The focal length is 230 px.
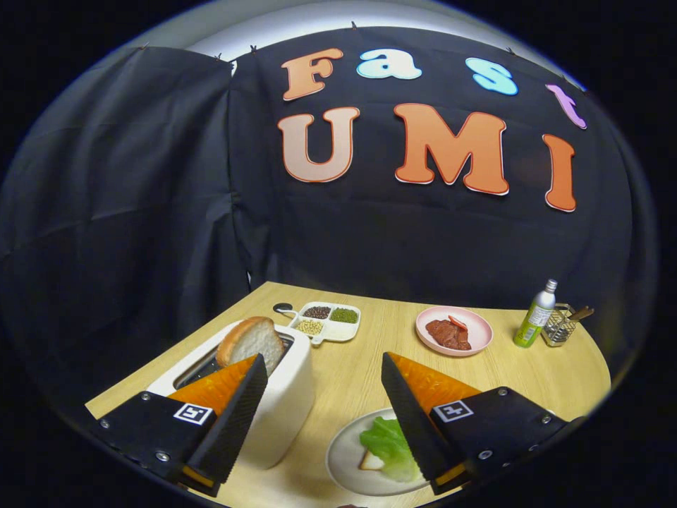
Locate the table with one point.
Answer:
(361, 366)

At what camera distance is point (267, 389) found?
17.3cm

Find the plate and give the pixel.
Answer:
[344,459]

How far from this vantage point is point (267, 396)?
166 millimetres

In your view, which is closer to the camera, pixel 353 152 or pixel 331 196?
pixel 353 152

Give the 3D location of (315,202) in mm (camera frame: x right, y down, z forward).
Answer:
(-83, -220, 833)

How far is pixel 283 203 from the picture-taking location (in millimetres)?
894

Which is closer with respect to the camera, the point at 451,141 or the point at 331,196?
the point at 451,141

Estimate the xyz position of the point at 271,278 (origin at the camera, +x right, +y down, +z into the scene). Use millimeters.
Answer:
(-317, 132, 1064)

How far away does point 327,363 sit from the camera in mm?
409

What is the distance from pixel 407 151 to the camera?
0.64m

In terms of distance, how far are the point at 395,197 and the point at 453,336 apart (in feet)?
1.65

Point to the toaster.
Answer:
(283, 395)

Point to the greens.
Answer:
[389,446]

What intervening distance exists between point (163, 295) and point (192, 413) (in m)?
0.86

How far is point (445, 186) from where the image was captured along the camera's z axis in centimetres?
63.5

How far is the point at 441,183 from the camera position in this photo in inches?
25.09

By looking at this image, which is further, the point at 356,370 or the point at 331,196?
the point at 331,196

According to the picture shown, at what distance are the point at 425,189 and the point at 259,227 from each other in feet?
2.31

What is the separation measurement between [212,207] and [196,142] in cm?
33.1

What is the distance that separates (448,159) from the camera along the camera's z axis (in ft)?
1.97
